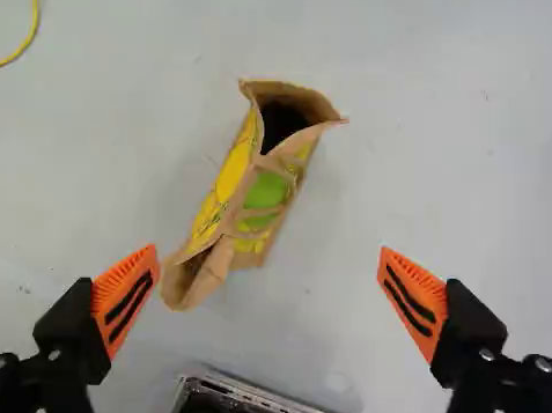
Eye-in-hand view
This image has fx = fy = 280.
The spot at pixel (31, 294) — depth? 31.4 inches
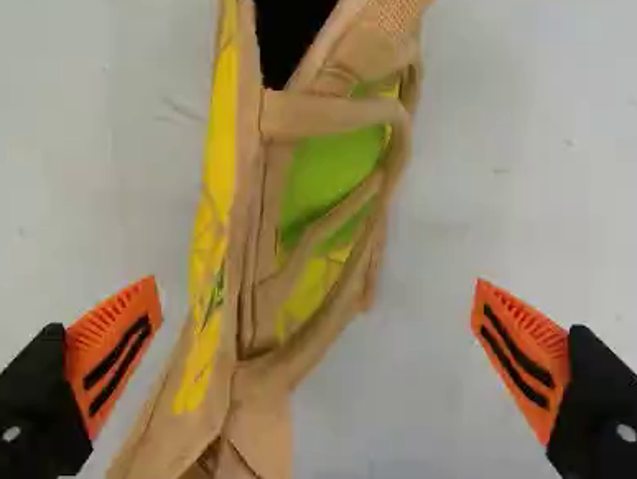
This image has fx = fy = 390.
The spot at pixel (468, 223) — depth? 19.3 inches
